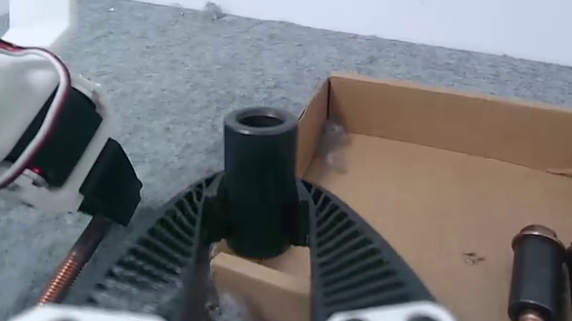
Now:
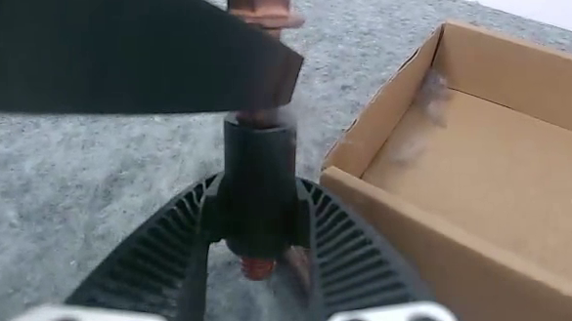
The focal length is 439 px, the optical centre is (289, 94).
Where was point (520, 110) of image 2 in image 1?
[412, 141]
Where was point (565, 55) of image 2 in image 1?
[435, 89]
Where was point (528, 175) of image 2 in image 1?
[421, 205]
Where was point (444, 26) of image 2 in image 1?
[330, 80]
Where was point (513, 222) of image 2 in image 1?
[408, 257]
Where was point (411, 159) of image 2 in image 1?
hidden
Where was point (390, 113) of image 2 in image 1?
hidden
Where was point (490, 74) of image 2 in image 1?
[379, 115]
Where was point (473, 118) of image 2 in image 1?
[372, 157]
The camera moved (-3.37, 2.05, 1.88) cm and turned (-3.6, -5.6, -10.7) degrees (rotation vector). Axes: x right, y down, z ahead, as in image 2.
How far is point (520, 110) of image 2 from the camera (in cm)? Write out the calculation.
Same point in image 1: (412, 141)
Lens distortion: small
Without the rotation = (412, 141) rotated by (3.6, 5.6, 10.7) degrees = (450, 141)
Disparity in x = 450 - 520 = -70 px
Pixels from centre = 450 - 289 = 161 px
Depth = (focal length * move right - pixels from centre * move ahead) / disparity = (439 * (-3.37) - 161 * 1.88) / (-70) = (-1479.43 - 302.68) / (-70) = -1782.11 / (-70) = 25.5 cm
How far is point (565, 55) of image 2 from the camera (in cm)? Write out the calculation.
Same point in image 1: (435, 89)
Lens distortion: small
Without the rotation = (435, 89) rotated by (3.6, 5.6, 10.7) degrees = (485, 93)
Disparity in x = 485 - 565 = -80 px
Pixels from centre = 485 - 289 = 196 px
Depth = (focal length * move right - pixels from centre * move ahead) / disparity = (439 * (-3.37) - 196 * 1.88) / (-80) = (-1479.43 - 368.48) / (-80) = -1847.91 / (-80) = 23.1 cm
